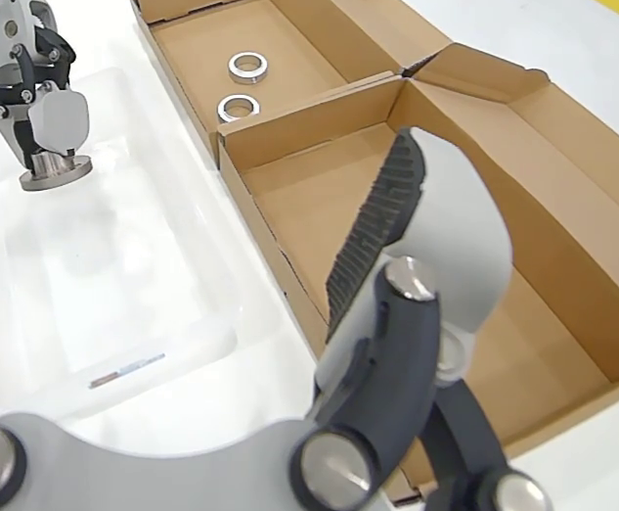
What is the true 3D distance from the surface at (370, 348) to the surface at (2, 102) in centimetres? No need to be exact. 32 centimeters
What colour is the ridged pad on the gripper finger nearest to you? The ridged pad is black.
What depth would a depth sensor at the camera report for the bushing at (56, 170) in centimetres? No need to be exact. 31 centimeters
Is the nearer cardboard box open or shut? It is open.
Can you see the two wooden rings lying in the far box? The two rings in the far box are shiny metal, not wooden.
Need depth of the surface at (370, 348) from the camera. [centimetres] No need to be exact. 8 centimeters
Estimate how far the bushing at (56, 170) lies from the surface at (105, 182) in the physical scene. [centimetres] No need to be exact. 18 centimeters
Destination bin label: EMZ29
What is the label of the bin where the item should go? EMZ29
